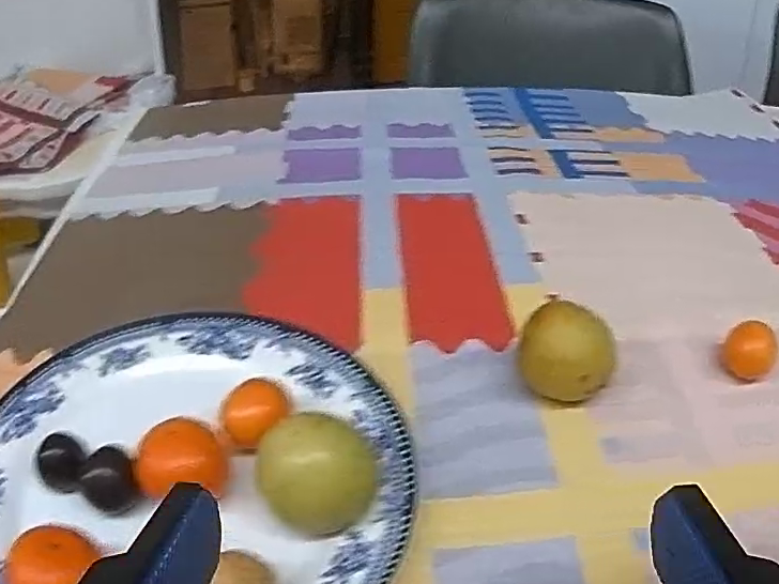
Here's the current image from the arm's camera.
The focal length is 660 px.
Prompt: From which side should air be blown at the blue-and-white plate seen at (119,381) to move it toward the photo's middle, right or left?
Response: left

Prompt: If you swept your gaze across the photo from one side edge to the other, which edge, right or left, should you start from to reach the large yellow-green fruit seen at (564,351) as late as possible?
Response: left

Prompt: From the camera's view, to catch the large yellow-green fruit seen at (564,351) before it topples sideways into the green fruit seen at (315,472), put the support on its left or right side?
Response: left

